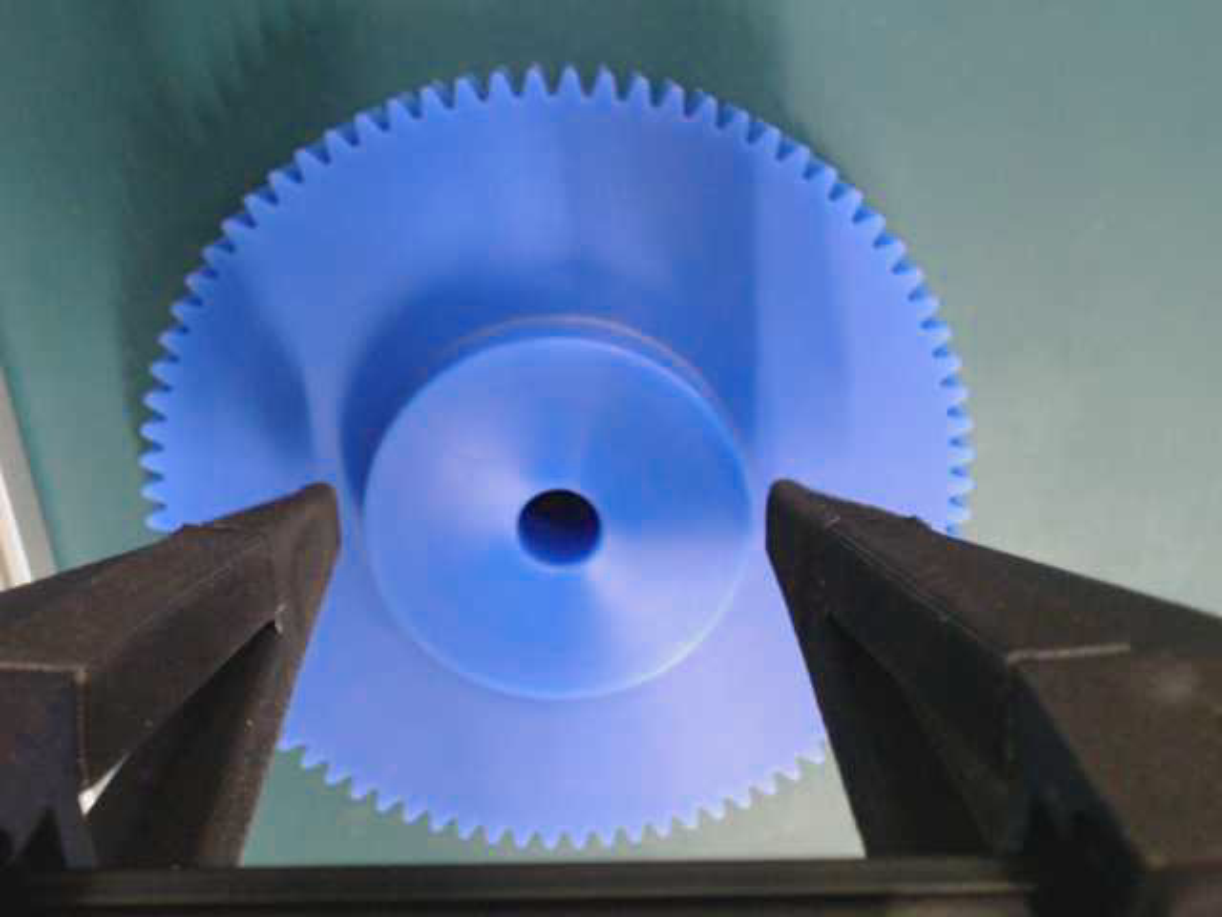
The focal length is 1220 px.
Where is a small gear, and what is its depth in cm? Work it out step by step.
Location: (556, 497)
Opposite edges: (348, 776), (746, 117)
Span in the image = √((746 - 348)² + (776 - 117)²) = 770 px
Actual span ≈ 12.5 cm
Depth = focal length · actual span / span in the image = 1220 · 12.5 / 770 = 19.8 cm
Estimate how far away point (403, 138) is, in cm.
17.2
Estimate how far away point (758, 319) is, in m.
0.179
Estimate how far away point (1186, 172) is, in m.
0.190
